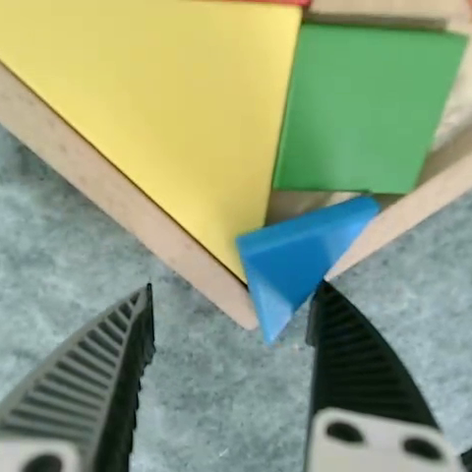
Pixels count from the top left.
The physical width of the green square comes out to 0.035 meters.
